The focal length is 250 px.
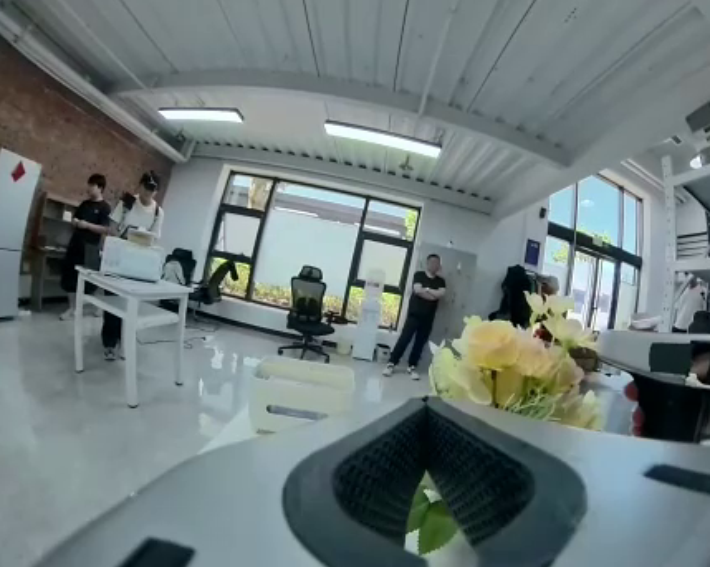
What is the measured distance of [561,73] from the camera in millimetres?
1052

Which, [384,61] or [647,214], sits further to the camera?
[647,214]

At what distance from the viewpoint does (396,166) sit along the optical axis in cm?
346.9

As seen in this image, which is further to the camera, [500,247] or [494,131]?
[500,247]

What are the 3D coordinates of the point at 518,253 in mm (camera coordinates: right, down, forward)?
(2779, -520, 3636)

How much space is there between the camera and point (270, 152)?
3.851 metres

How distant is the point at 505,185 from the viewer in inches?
118.29

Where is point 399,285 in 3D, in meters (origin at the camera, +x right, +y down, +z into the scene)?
(0.714, 0.028, 3.983)

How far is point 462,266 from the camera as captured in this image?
10.911 feet

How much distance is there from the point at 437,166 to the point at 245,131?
2.850 m

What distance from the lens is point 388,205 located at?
159.02 inches

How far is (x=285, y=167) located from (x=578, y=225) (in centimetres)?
569.2

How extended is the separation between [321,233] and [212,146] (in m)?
2.514

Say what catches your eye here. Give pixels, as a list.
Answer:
- blooms (512, 359)

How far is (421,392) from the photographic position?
2.476 metres

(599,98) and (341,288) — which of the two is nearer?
(599,98)

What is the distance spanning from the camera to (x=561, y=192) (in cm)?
371.3

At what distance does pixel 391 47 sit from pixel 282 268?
3.398m
